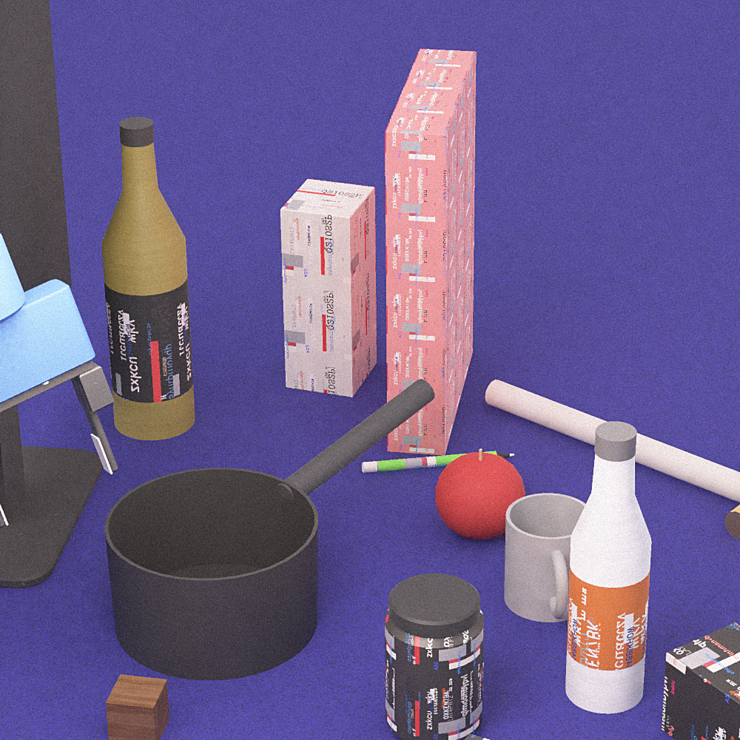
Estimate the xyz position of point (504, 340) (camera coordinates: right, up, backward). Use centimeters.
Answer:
(13.5, 2.9, -230.2)

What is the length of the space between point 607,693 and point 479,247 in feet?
2.777

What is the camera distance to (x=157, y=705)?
1.714m

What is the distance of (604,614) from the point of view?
1711mm

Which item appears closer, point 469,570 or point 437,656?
point 437,656

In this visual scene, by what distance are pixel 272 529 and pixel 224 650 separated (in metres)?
0.154

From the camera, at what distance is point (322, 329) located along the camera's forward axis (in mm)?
2176

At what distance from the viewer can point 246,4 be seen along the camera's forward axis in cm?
321.6

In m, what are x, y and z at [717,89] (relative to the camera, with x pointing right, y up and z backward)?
(0.441, 0.355, -2.907)

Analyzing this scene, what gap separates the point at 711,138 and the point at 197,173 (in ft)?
2.035

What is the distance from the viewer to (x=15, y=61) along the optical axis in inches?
79.27

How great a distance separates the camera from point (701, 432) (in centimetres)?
213.4

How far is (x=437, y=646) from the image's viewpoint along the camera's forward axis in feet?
5.473

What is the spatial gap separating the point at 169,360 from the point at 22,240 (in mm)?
172

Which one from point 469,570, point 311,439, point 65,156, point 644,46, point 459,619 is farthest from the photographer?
point 644,46

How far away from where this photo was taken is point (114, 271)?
2060mm

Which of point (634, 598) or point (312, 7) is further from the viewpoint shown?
point (312, 7)
